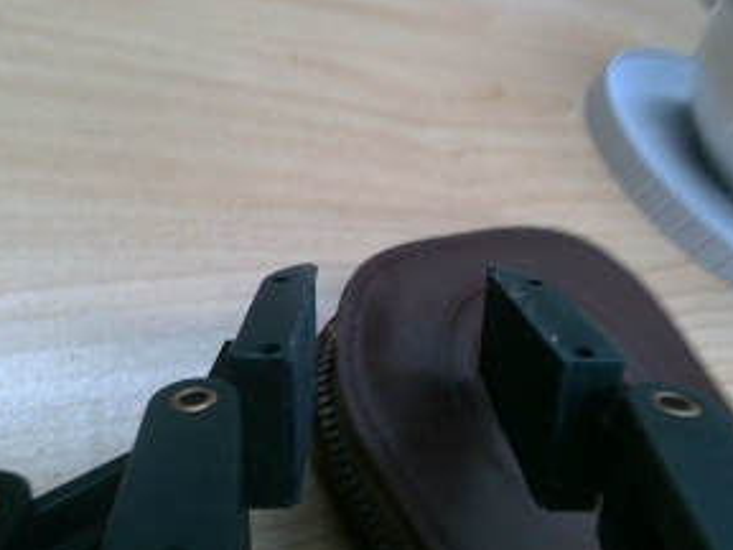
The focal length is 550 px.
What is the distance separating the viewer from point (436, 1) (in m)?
0.282

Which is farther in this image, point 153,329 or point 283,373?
point 153,329

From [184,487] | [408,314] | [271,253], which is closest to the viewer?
[184,487]

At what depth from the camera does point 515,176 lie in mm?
217

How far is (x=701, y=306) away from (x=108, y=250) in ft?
0.677

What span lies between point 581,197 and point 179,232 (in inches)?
6.28

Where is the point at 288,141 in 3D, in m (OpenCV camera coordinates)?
(-0.026, -0.044, 0.183)

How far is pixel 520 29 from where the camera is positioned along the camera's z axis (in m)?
0.298

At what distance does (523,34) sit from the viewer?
0.296 meters

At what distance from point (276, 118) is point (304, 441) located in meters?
0.134

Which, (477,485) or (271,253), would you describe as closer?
(477,485)

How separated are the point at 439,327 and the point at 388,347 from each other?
0.022 metres

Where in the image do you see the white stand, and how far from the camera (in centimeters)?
(701, 230), 22.2 centimeters

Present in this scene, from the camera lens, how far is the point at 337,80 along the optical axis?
0.213 m

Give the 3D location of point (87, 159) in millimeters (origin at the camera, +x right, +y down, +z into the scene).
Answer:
(-78, -32, 151)

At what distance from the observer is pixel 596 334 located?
80 millimetres

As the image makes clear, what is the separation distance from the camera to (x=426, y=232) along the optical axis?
182 mm

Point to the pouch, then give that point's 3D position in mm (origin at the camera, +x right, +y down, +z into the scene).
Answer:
(421, 357), at (11, 17, 113)

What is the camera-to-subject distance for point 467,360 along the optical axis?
120mm
